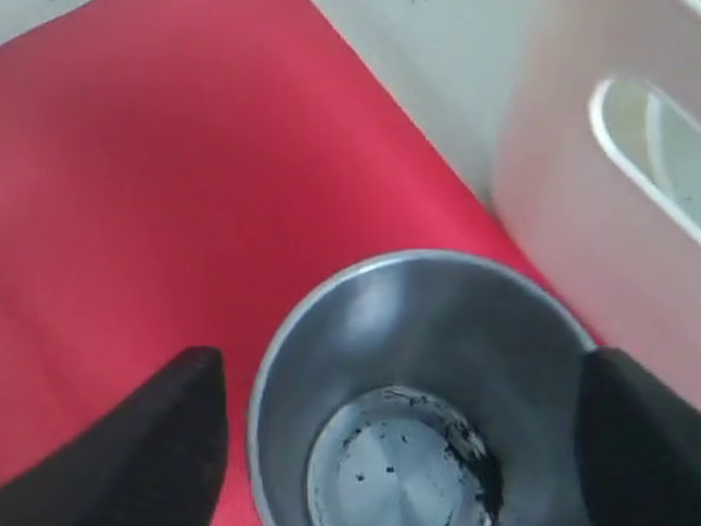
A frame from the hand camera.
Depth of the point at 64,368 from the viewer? Approximately 0.229 m
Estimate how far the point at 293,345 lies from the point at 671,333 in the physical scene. Approximately 0.104 m
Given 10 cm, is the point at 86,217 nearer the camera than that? No
